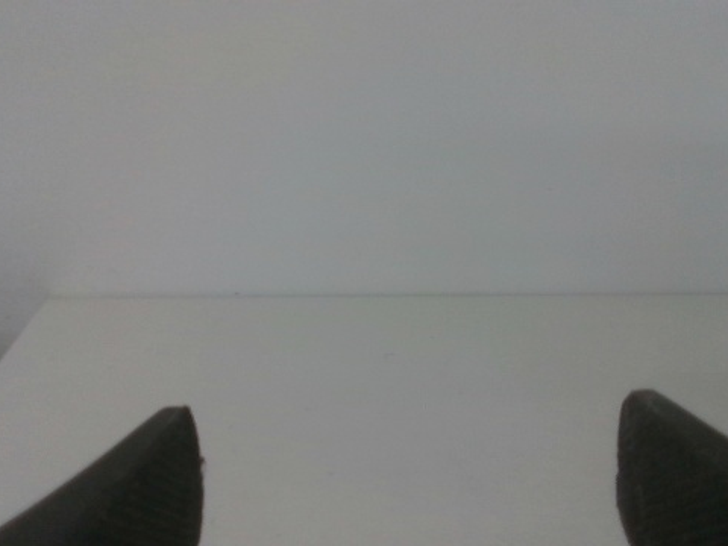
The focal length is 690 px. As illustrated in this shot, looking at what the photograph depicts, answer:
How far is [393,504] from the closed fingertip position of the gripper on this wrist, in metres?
0.298

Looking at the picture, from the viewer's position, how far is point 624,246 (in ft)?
2.192

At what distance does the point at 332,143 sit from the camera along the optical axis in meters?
0.602

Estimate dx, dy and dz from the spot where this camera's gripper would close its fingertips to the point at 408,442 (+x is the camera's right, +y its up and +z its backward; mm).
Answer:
(21, -81, -334)

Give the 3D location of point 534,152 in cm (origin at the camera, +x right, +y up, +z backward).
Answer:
(15.6, 11.0, -62.3)

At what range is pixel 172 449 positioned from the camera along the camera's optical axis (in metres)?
0.107

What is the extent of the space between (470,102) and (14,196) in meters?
0.398

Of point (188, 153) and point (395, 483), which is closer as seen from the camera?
point (395, 483)

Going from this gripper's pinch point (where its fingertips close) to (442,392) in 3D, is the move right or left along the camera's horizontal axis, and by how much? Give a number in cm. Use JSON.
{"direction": "right", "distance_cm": 4.9}

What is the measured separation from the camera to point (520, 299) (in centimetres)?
66.9

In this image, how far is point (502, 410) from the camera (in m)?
0.490

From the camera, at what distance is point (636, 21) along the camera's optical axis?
589 mm

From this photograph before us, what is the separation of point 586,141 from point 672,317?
186 mm

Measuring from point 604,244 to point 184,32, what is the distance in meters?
0.427

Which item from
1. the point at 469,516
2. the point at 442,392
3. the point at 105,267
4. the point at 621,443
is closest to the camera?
the point at 621,443

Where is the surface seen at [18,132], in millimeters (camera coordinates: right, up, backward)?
(-281, 115, -576)

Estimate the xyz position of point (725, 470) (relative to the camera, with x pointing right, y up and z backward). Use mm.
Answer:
(46, -25, -86)

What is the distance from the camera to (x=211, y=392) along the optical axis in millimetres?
502

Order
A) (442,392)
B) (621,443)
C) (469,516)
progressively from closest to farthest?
(621,443) < (469,516) < (442,392)

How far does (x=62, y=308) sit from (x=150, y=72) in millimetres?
223

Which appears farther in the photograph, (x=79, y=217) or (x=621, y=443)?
(x=79, y=217)

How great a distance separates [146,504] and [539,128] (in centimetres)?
57.4

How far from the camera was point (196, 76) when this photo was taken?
0.571m

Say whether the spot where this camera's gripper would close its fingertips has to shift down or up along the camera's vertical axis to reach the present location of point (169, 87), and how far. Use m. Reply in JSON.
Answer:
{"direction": "up", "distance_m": 0.184}

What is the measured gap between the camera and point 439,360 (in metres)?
0.553

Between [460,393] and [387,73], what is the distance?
275 millimetres
